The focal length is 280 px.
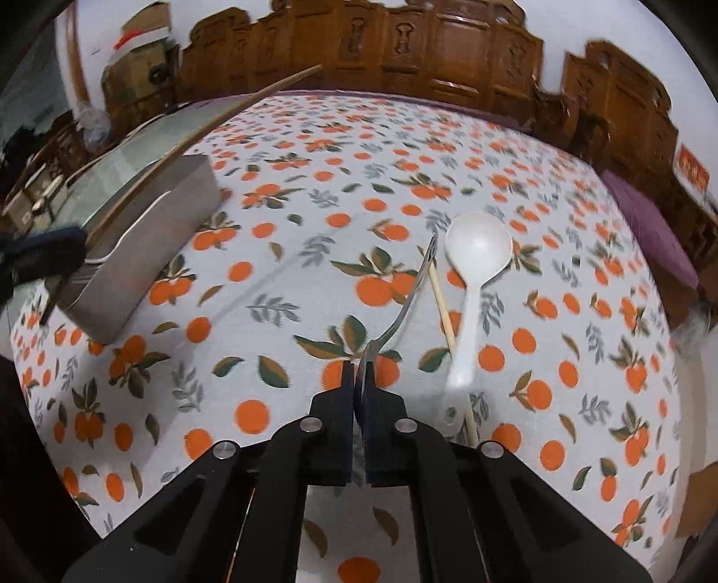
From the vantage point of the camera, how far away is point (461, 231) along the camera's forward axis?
20.4 cm

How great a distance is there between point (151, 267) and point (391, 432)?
232 mm

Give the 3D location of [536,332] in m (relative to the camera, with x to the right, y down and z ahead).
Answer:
(0.133, 0.022, 0.172)

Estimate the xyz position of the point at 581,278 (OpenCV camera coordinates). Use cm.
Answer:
(21.9, -2.4, 20.4)

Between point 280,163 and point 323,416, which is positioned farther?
point 280,163

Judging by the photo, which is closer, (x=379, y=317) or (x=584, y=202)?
(x=379, y=317)

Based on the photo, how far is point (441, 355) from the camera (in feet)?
0.540

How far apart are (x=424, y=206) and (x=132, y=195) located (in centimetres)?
23.9

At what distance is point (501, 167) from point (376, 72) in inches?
39.83

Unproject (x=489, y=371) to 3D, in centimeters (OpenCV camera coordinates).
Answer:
(8.4, 4.4, 15.7)

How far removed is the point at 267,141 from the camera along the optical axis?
35.7 cm

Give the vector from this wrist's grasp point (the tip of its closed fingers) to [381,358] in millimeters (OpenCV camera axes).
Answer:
(14, -3, 34)

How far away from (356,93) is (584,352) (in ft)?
4.017

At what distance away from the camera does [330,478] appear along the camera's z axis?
6.6cm

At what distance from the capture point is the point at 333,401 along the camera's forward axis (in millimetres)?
96

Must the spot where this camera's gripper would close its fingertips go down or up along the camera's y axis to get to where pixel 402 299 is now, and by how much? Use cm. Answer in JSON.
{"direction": "up", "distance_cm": 3.9}

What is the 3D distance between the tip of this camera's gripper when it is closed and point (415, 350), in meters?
0.052

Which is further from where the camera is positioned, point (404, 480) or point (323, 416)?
point (323, 416)

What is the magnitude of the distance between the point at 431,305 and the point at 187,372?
172mm

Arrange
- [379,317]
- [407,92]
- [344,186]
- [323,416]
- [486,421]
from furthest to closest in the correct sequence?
[407,92] → [344,186] → [379,317] → [486,421] → [323,416]

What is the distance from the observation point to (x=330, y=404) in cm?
9.4

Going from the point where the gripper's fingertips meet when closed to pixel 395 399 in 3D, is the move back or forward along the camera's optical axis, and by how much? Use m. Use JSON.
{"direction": "back", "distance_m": 0.032}

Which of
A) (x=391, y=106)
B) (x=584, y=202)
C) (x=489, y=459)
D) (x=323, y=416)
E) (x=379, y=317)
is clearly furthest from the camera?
(x=391, y=106)

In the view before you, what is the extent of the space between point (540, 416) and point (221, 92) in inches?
75.81

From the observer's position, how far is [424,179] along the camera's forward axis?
282 mm

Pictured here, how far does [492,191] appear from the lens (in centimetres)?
27.6

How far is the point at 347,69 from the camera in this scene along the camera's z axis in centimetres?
92.4
